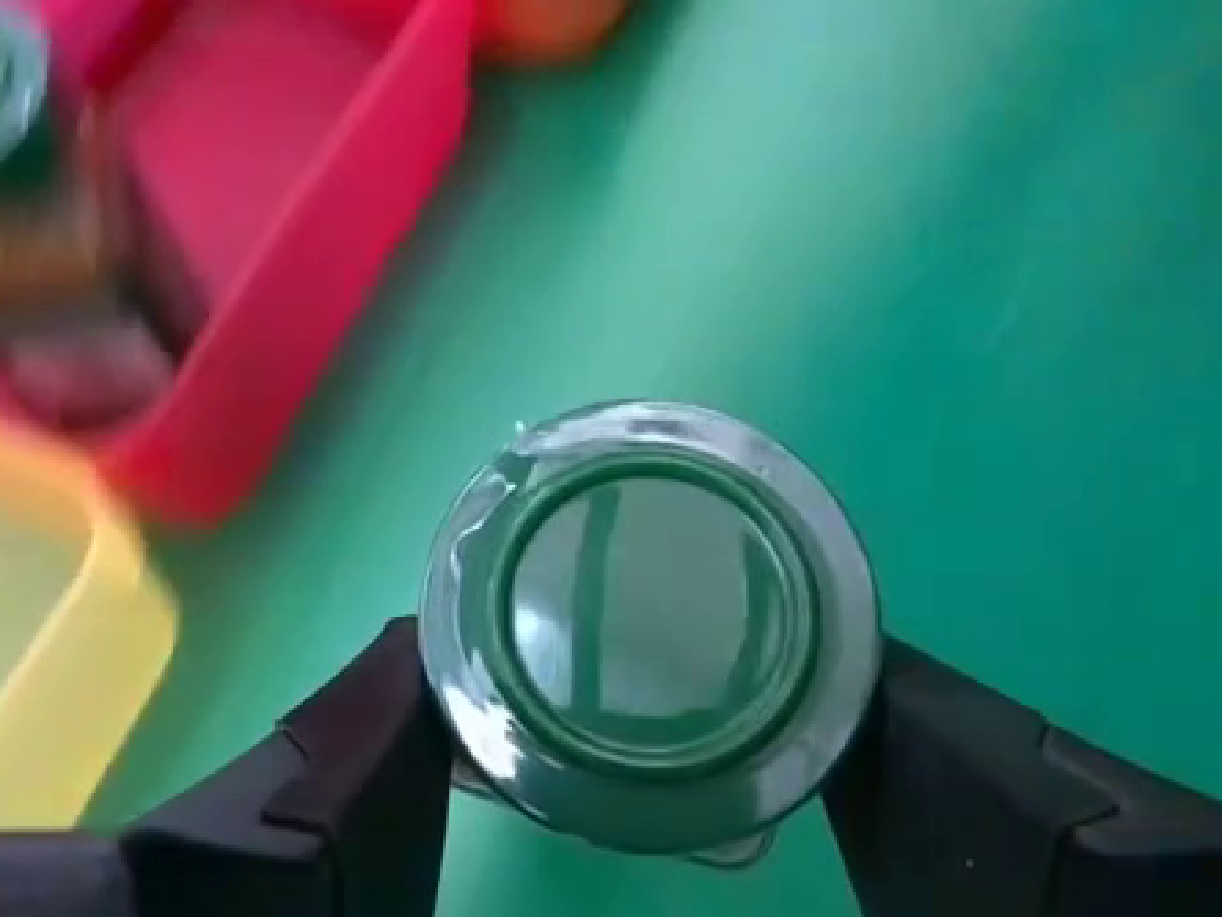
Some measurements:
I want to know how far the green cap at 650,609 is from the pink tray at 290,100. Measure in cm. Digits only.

27.0

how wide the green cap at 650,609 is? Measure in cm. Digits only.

4.3

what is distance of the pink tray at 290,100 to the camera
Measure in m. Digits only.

0.293

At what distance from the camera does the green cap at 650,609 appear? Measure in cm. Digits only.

8.4

